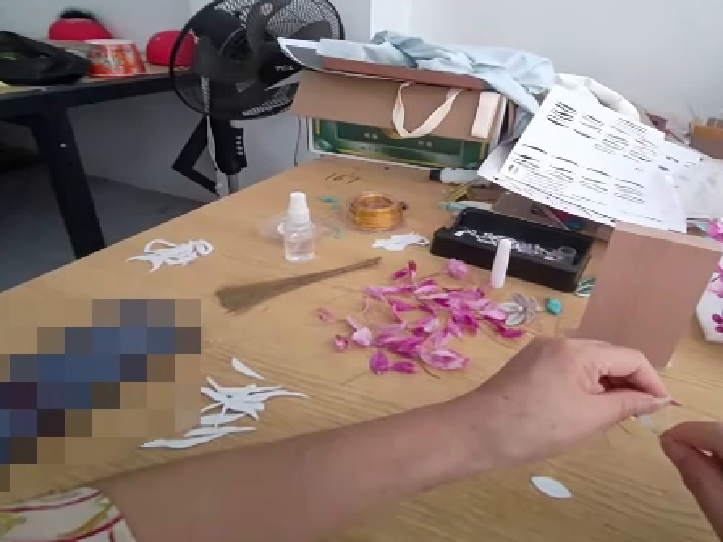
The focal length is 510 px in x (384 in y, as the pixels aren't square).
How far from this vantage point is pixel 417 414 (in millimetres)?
270

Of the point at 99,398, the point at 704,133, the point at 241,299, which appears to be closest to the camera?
the point at 99,398

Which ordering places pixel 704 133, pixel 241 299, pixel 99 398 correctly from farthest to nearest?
pixel 704 133 → pixel 241 299 → pixel 99 398

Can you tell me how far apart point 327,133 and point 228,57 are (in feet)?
1.28

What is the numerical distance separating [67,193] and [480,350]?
1.27 meters

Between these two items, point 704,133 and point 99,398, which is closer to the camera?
point 99,398

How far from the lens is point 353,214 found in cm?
62.4

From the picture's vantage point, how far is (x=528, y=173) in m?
0.60

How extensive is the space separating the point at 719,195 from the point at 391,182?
1.435 ft

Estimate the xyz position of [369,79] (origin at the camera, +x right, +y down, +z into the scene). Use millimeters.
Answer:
(6, -359, 676)

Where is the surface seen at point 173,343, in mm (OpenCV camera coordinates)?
(-141, 67, 459)

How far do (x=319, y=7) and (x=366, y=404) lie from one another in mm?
1051

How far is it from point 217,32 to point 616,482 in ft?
3.60

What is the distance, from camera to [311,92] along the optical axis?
75.4 centimetres

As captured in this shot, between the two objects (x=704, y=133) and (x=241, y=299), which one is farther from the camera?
(x=704, y=133)

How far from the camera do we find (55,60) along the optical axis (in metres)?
1.19

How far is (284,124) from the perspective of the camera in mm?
1358

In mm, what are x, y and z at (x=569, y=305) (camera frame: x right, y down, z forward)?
(198, 45, 484)

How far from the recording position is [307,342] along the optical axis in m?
0.46

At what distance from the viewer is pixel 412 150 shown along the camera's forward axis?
29.91 inches

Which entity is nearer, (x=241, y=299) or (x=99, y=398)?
(x=99, y=398)

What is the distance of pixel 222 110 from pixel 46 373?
3.238 feet

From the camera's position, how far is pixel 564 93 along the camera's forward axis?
0.69m
